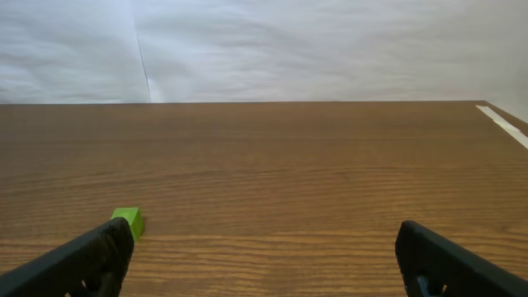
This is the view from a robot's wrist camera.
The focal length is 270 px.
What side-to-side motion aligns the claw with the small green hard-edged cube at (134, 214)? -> That's 147 mm to the left.
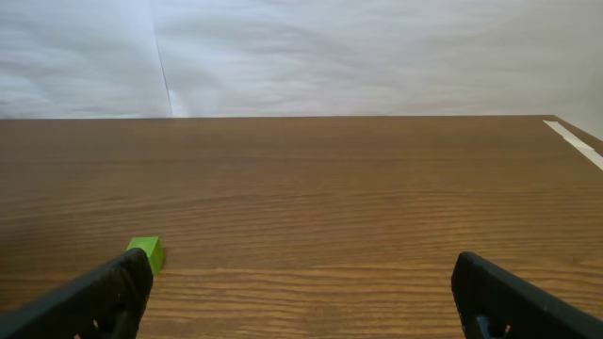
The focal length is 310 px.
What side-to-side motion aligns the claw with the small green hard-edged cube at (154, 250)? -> That's 145 mm to the left.
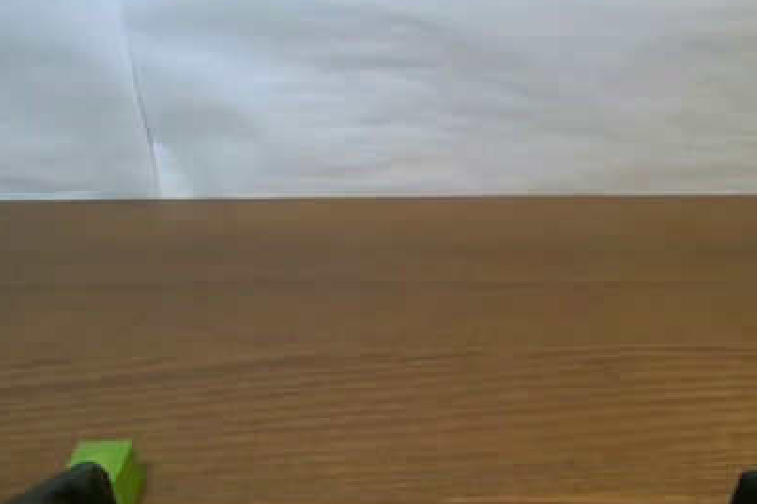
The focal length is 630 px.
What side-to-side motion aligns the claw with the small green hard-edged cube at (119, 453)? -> That's 150 mm to the left.
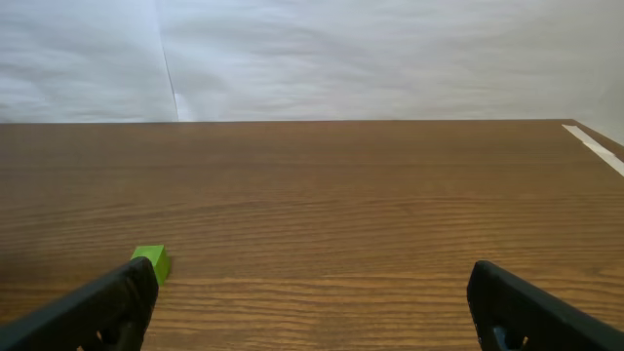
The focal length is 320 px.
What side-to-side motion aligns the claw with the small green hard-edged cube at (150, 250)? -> That's 157 mm to the left.
